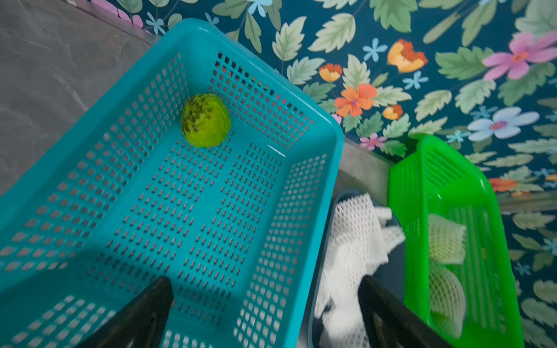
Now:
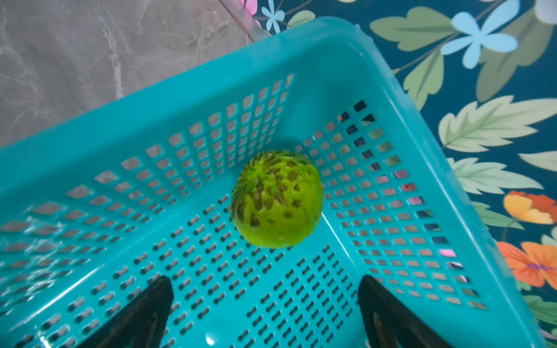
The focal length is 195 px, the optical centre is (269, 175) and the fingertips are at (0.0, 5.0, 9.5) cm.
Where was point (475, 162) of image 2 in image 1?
[298, 61]
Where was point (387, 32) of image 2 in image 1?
[222, 12]
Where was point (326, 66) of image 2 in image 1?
[193, 43]
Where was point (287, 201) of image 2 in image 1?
[205, 111]
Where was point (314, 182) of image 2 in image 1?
[215, 100]
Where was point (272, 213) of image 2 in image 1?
[201, 119]
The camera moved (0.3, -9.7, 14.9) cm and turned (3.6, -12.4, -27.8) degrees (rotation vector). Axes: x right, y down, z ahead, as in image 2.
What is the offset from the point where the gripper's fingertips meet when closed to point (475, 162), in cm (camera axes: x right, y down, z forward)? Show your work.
Same point in image 1: (298, 61)
Lens distortion: small, but non-square pixels can throw off triangulation
Depth: about 19.5 cm
Right of the camera = (x - centre x) * depth / focal length = (475 - 269) * 19.5 / 195 = 20.6 cm
Down from the camera = (y - centre y) * depth / focal length = (162 - 175) * 19.5 / 195 = -1.3 cm
Offset = (right, down, depth) - fingertips = (20.6, -1.3, 19.5) - (0.0, 5.0, 9.5) = (20.6, -6.3, 10.0) cm
Would closing now pinch that exact spot? no
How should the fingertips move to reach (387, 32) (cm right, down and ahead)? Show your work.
Same point in image 1: (222, 12)
Lens distortion: small, but non-square pixels can throw off triangulation
Depth: about 17.3 cm
Right of the camera: about 10.6 cm
Down from the camera: about -11.9 cm
Offset = (right, down, depth) - fingertips = (10.6, -11.9, 17.3) - (0.0, 5.0, 9.5) = (10.6, -16.9, 7.8) cm
Would closing now pinch that exact spot? no
